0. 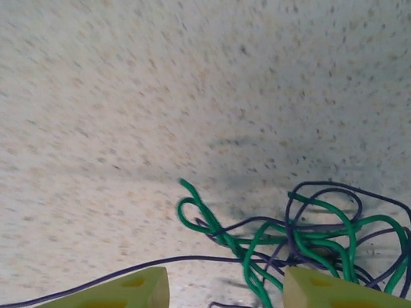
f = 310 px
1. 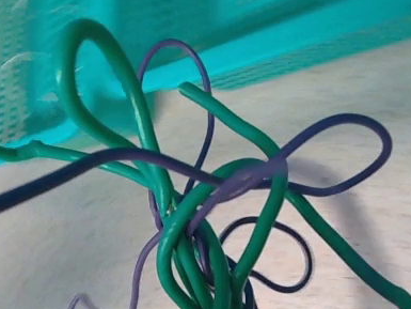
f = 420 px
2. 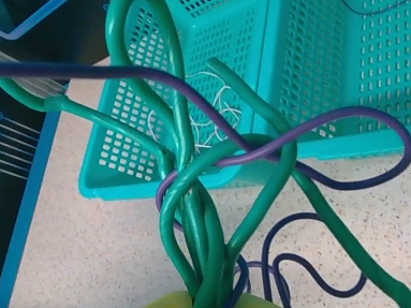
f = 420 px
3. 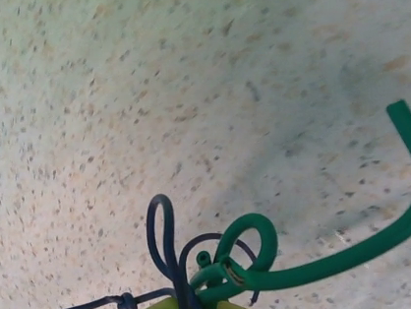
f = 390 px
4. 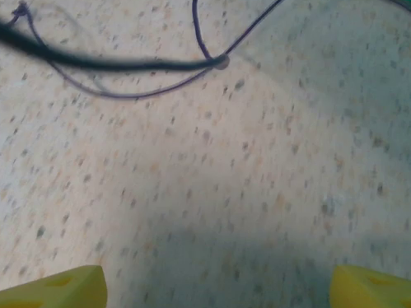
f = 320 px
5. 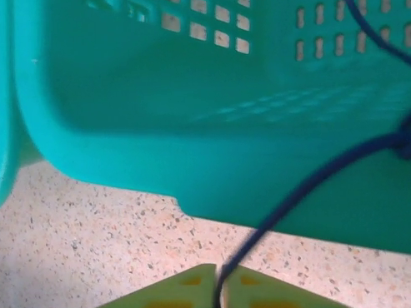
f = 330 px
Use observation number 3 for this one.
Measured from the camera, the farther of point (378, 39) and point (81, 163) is point (81, 163).
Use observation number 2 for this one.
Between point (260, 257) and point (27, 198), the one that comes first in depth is point (260, 257).
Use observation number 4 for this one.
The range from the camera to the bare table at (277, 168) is 0.128 m.
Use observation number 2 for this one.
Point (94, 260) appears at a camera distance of 0.623 m.
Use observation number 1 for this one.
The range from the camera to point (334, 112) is 0.299 m.
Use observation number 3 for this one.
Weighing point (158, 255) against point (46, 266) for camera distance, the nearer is point (158, 255).
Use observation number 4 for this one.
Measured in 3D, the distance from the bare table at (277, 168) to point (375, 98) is 0.051 m.
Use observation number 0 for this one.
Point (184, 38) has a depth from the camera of 0.186 m.
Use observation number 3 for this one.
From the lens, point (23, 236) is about 0.197 m away.
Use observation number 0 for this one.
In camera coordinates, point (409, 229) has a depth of 0.146 m.
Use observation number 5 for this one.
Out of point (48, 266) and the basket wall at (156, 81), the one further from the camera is point (48, 266).
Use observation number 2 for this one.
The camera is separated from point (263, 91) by 0.370 m.
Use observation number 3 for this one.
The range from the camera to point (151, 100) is 0.155 m.
